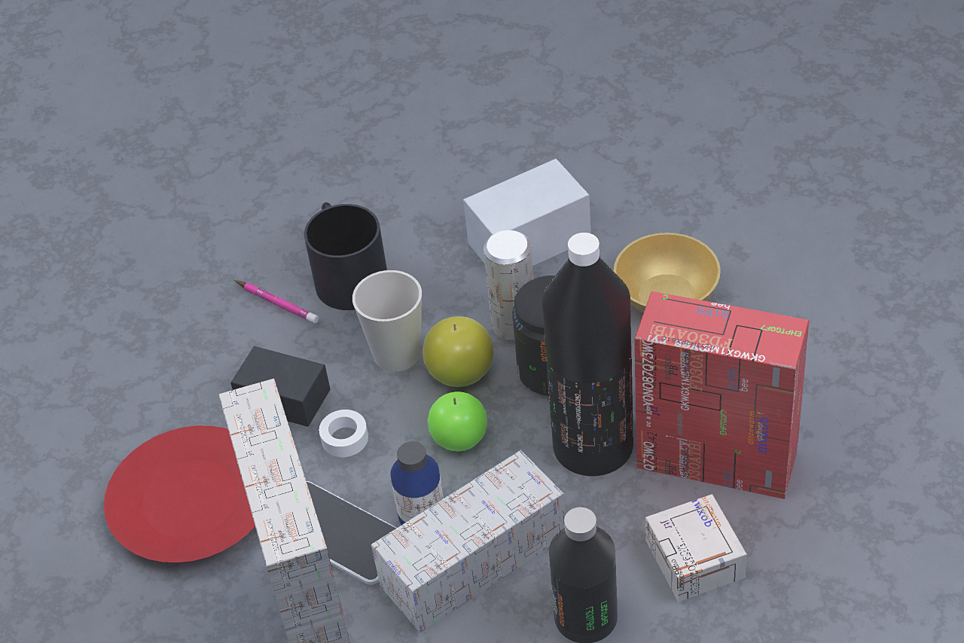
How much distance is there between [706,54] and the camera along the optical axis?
2341 mm

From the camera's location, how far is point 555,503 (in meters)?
1.777

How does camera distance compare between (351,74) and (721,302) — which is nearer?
(721,302)

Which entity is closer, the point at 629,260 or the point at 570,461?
the point at 570,461

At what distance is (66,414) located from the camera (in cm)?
199.7

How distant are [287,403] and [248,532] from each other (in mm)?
164

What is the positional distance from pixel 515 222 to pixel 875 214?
0.443 metres

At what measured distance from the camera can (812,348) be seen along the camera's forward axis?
1978 mm

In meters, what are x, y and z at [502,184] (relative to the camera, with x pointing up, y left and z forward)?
(0.163, -0.025, 2.089)

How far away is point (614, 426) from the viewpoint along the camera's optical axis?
1.828 metres

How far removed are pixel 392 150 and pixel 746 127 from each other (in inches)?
17.94

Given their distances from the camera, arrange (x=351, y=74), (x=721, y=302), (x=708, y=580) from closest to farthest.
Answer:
(x=708, y=580) → (x=721, y=302) → (x=351, y=74)

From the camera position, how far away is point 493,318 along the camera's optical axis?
6.586 ft

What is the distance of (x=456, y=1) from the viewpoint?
8.075 ft

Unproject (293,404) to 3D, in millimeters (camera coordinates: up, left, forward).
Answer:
(-92, 209, 1935)

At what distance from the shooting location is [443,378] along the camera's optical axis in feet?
6.381
